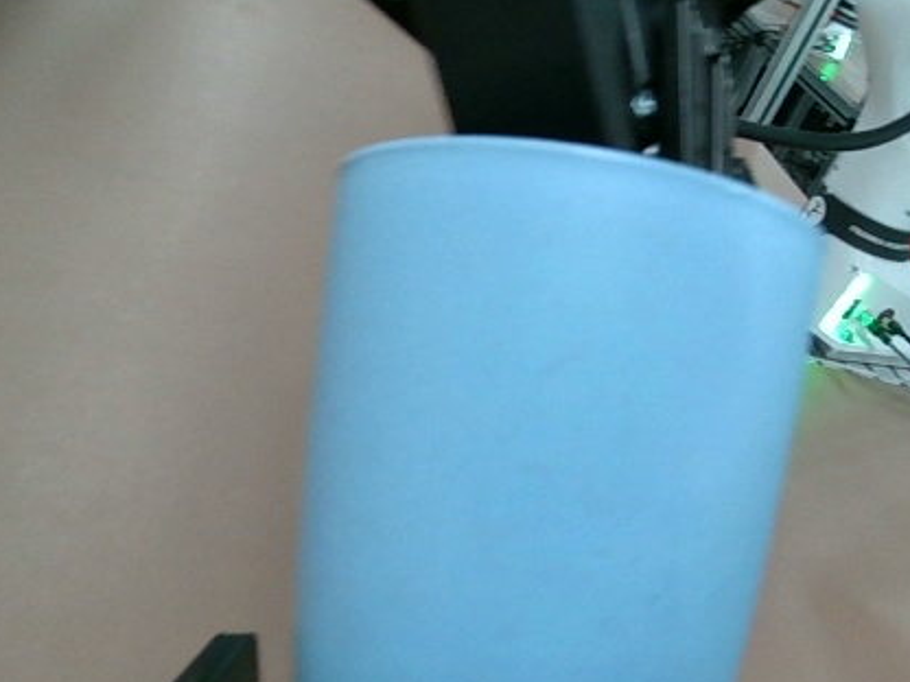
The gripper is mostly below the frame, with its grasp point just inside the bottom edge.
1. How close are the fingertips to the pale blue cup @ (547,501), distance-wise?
roughly 5.6 cm
